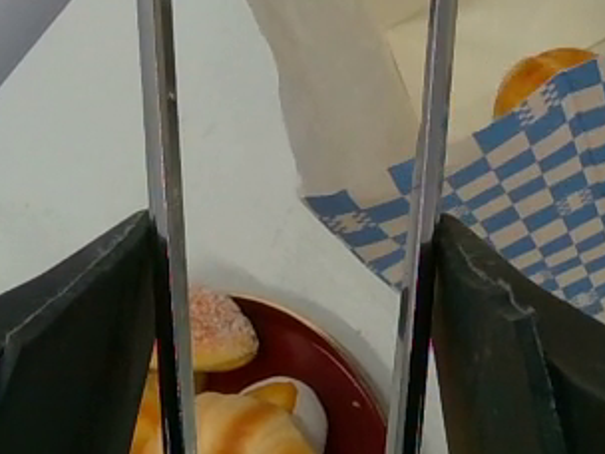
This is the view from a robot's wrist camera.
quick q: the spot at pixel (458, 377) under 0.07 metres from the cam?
no
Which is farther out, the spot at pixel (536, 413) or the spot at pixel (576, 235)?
spot at pixel (576, 235)
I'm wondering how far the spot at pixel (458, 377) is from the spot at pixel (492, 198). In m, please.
0.121
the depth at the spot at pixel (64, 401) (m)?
0.098
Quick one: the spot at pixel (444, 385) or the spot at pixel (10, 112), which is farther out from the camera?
spot at pixel (10, 112)
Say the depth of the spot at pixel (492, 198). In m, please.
0.230
